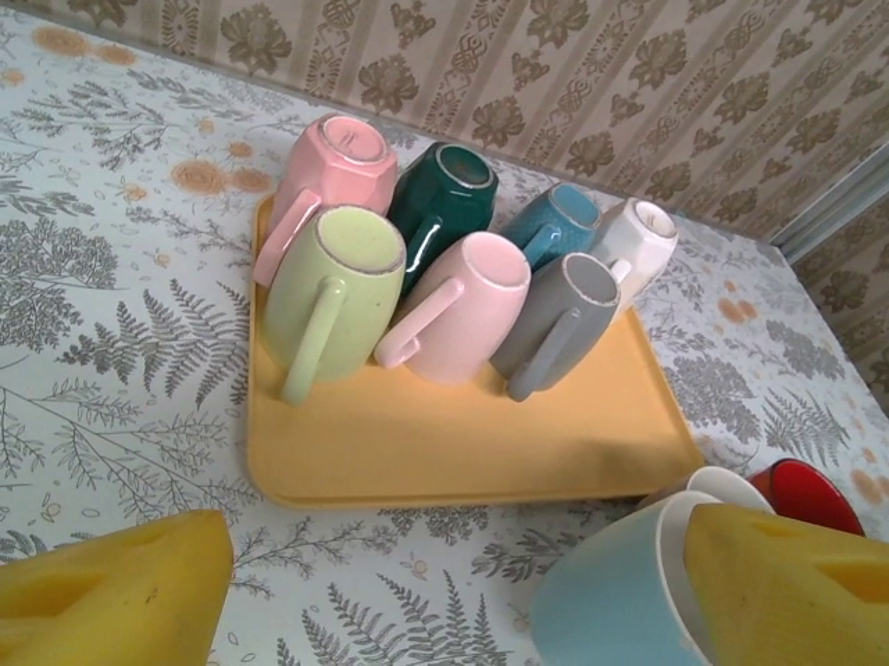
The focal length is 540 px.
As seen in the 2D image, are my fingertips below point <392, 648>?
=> no
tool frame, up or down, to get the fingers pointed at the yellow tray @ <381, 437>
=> down
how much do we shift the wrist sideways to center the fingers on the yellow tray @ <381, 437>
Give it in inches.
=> left: 1.9 inches
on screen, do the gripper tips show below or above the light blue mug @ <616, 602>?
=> above
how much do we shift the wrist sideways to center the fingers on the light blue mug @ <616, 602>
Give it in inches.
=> right: 2.9 inches
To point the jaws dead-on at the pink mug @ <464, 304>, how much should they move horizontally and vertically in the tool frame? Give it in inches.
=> right: 0.3 inches and down: 2.7 inches
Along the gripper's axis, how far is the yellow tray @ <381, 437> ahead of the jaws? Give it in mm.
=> about 232 millimetres
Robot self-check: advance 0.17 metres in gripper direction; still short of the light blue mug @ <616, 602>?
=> no
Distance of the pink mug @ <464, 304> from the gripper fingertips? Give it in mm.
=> about 271 millimetres
